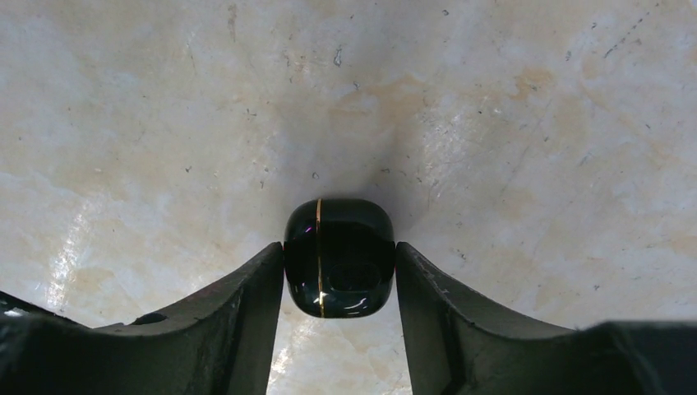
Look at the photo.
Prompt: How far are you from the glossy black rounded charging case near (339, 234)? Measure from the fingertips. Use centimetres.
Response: 1.6 centimetres in a straight line.

